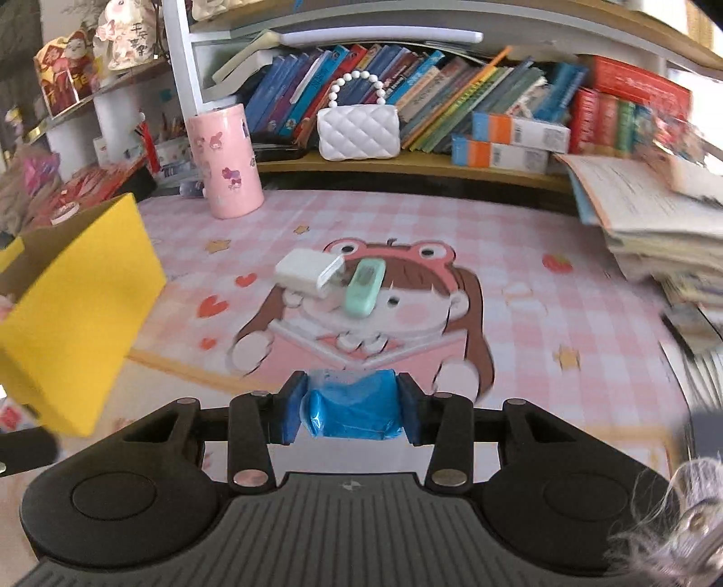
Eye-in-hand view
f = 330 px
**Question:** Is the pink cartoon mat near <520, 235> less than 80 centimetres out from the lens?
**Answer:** Yep.

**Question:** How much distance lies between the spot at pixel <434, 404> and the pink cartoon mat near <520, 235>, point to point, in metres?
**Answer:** 0.340 metres.

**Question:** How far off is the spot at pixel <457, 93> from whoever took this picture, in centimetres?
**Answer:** 41.9 centimetres.

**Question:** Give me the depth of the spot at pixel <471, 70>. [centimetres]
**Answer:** 40.4 centimetres.

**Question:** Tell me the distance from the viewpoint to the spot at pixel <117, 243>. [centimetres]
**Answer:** 26.4 centimetres.

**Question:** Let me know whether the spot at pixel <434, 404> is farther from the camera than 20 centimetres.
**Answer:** Nope.

